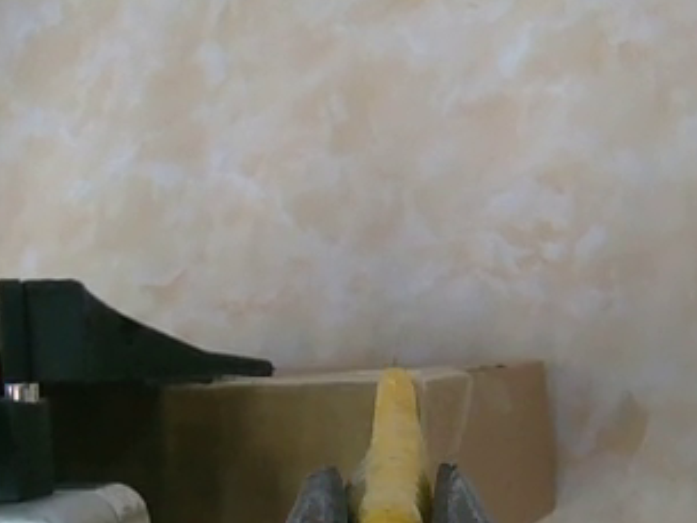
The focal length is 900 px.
the box at pixel (268,455) depth from viewpoint = 228 millimeters.
distance camera to the point at (259,81) = 412 millimeters.
est. distance the point at (375,197) to the box at pixel (268,455) = 154 millimeters.
spatial distance the point at (366,277) to the point at (423,183) = 42 millimeters.
the point at (423,183) distance from lens = 349 millimeters.
